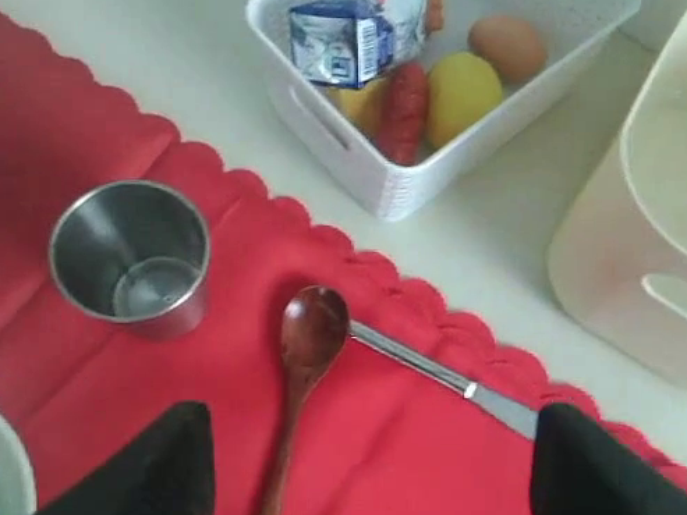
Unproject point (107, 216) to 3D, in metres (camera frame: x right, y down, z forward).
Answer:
(-0.128, -0.022, 0.381)

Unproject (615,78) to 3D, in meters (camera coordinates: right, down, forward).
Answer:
(0.204, -0.135, 0.513)

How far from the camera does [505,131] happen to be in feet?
1.464

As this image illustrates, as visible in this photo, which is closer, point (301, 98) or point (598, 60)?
point (301, 98)

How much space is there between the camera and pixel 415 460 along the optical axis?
0.395 meters

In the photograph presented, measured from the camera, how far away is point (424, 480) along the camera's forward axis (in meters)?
0.391

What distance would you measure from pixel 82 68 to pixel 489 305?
0.321m

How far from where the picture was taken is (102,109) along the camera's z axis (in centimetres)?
47.1

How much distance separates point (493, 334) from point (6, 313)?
0.963 ft

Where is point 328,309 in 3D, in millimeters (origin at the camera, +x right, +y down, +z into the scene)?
(-9, 31, 410)

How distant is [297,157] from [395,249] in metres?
0.094

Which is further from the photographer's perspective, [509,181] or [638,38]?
[638,38]

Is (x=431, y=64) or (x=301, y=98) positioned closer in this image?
(x=301, y=98)

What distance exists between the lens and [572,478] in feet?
0.324

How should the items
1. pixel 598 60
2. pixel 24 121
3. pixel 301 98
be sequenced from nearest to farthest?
pixel 301 98 < pixel 24 121 < pixel 598 60

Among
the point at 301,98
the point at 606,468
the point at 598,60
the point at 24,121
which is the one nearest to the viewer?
the point at 606,468

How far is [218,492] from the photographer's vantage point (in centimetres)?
38.3

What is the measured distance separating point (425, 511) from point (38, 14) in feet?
1.407

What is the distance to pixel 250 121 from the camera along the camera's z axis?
0.481m

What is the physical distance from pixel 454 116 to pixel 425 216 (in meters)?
0.069

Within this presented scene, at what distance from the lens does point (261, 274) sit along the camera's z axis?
431 millimetres

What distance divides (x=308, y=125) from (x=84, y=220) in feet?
0.488

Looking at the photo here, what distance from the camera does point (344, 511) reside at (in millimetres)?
382
